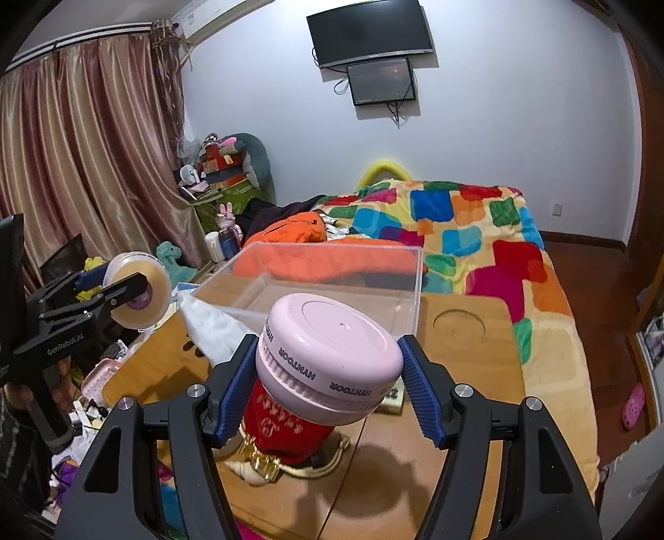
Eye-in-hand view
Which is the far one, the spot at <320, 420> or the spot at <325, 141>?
spot at <325, 141>

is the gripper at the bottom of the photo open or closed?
it's partly open, with its fingers closed around something.

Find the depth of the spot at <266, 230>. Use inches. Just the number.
25.1

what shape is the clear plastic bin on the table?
it's a rectangular box.

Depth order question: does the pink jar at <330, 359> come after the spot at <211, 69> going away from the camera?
no

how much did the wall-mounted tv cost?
can't tell from the photo

